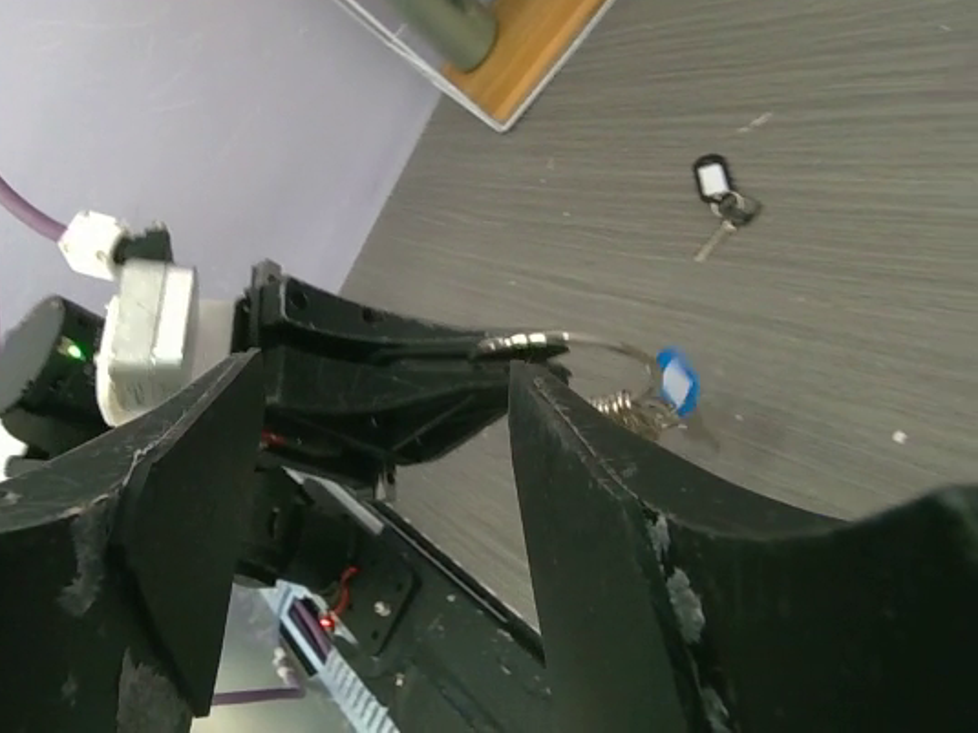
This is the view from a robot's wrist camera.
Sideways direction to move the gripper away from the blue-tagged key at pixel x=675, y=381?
left
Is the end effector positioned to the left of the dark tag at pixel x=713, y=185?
Yes.
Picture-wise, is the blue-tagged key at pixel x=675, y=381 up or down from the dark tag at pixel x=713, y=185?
down
